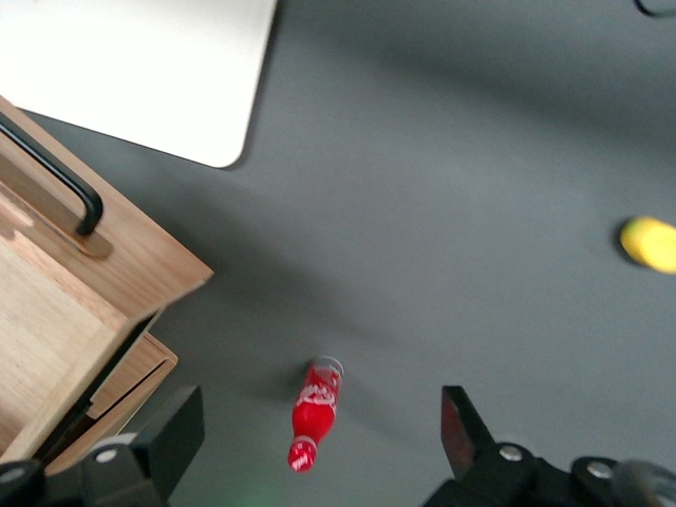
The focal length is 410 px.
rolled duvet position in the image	Not in view.
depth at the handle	28.3 cm.
